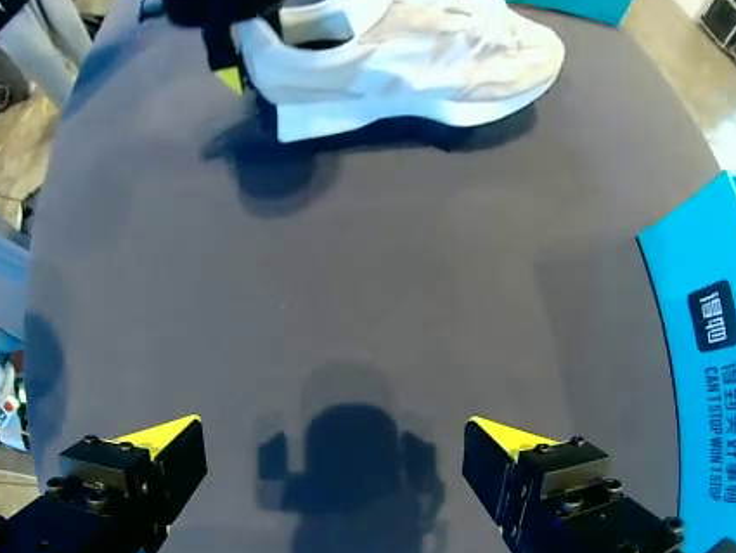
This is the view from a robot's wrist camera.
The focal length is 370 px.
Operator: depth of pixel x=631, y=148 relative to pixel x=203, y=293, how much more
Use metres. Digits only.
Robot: 0.076
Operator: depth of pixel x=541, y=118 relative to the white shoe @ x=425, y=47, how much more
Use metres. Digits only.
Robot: 0.100
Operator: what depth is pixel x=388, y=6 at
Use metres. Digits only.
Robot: 0.236
